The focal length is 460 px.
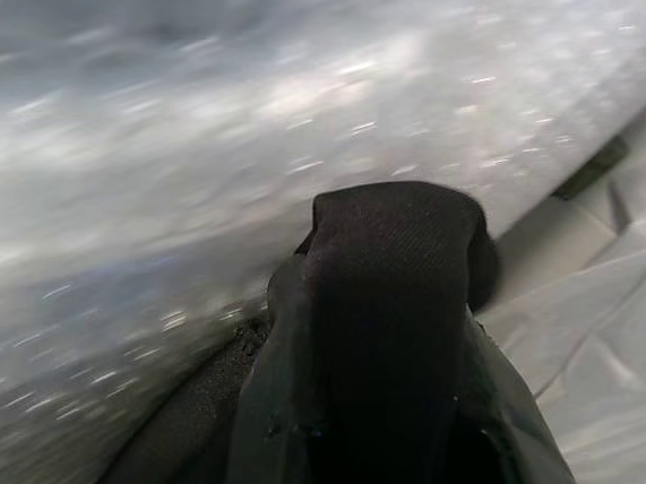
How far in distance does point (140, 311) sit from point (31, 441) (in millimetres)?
43

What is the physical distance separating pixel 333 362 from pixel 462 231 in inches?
1.15

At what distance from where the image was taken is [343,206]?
2.99 inches

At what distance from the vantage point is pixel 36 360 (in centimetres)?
8.8

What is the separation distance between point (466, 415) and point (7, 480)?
0.110 metres

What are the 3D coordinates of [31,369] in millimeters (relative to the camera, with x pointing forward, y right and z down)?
(89, -56, 24)

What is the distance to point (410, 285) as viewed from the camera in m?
0.064

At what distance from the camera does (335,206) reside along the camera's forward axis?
77 millimetres

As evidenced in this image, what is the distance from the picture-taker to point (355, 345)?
0.061m

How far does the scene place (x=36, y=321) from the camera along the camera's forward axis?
81 mm

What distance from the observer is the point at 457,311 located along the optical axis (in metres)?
0.064

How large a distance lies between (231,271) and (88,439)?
0.200ft

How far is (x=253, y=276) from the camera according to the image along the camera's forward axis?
10.5 cm

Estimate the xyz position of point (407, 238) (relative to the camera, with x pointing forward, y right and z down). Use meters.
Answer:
(0.069, 0.012, -0.001)

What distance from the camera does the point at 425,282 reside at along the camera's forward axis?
2.54 inches

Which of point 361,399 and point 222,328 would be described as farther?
point 222,328

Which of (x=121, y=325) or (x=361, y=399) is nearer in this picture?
(x=361, y=399)

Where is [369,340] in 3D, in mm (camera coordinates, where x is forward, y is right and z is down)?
(61, 6, 13)

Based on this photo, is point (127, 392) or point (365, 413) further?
point (127, 392)
